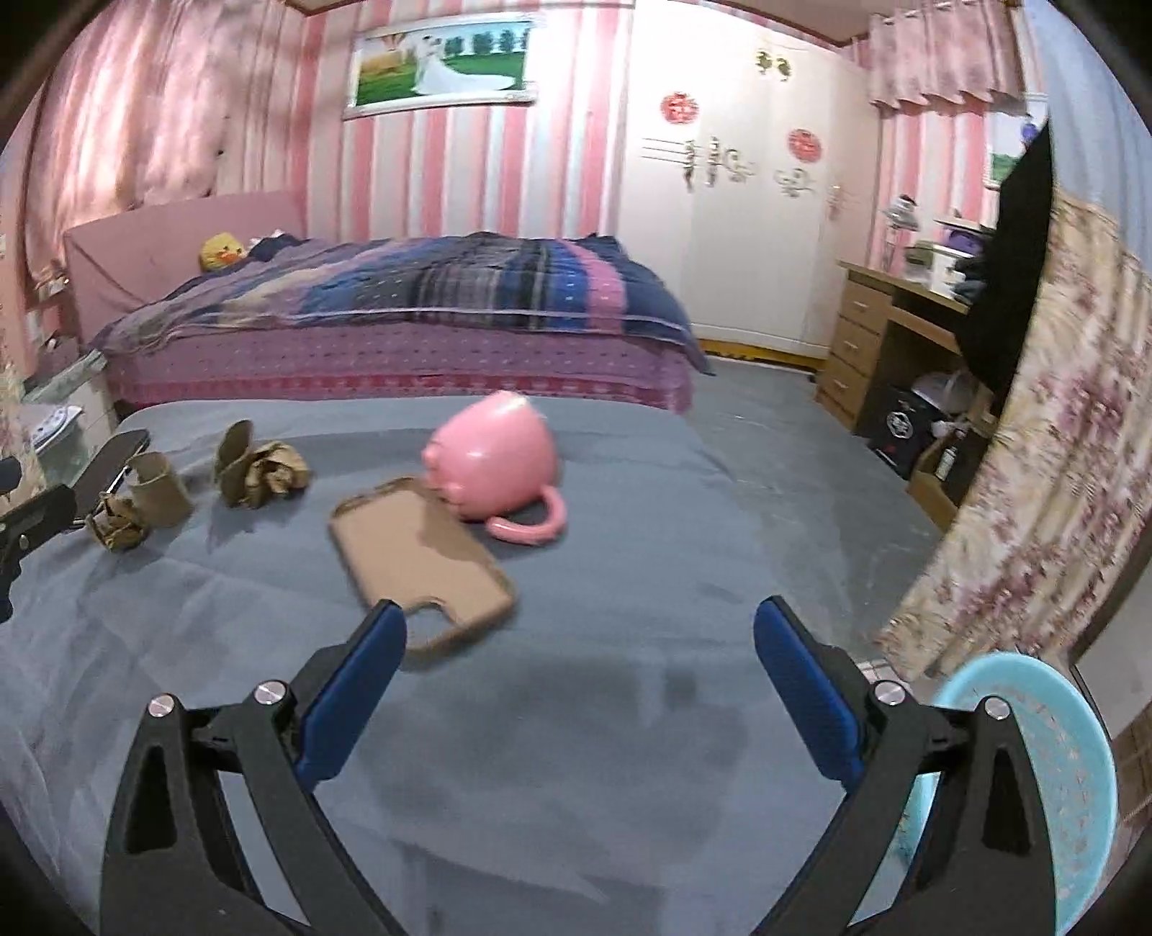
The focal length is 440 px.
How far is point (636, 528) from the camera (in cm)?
29.8
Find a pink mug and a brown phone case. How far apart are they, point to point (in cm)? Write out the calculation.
Pink mug: pixel (489, 459), depth ≈ 26.9 cm
Brown phone case: pixel (405, 551), depth ≈ 26.1 cm
Gap in the image plane ≈ 7.9 cm
Depth gap = 26.9 - 26.1 = 0.8 cm
Distance = sqrt(gap in the image plane^2 + depth gap^2) = sqrt(7.9^2 + 0.8^2) = 7.9 cm
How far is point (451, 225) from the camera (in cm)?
252.2
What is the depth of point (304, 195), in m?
2.250
